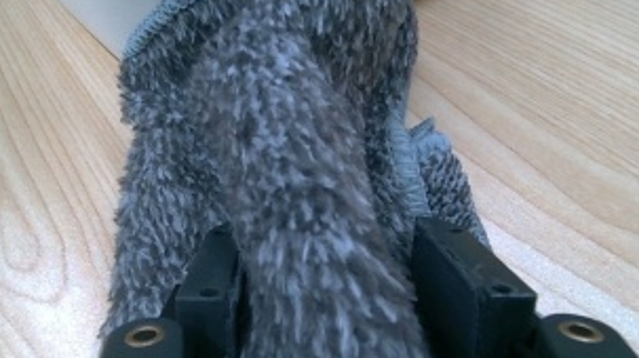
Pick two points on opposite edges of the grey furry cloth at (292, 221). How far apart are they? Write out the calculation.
True span ≈ 8.1 cm
Edges: (116, 219), (479, 224)
Span in the image = sqrt((479 - 116)^2 + (224 - 219)^2) = 363 px
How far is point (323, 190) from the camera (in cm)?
7.4
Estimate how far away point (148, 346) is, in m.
0.06
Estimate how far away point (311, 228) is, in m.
0.07
